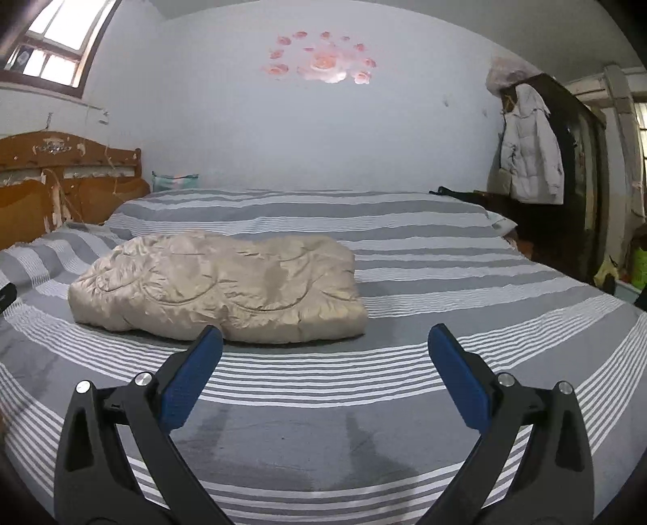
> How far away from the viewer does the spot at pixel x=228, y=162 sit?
roughly 164.0 centimeters
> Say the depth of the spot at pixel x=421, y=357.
roughly 26.3 centimeters
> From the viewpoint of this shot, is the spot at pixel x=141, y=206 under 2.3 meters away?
yes
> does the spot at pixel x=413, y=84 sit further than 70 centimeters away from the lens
yes
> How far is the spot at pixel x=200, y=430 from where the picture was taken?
roughly 14.9 centimeters
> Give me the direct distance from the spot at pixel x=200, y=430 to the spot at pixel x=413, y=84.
roughly 215.7 centimeters
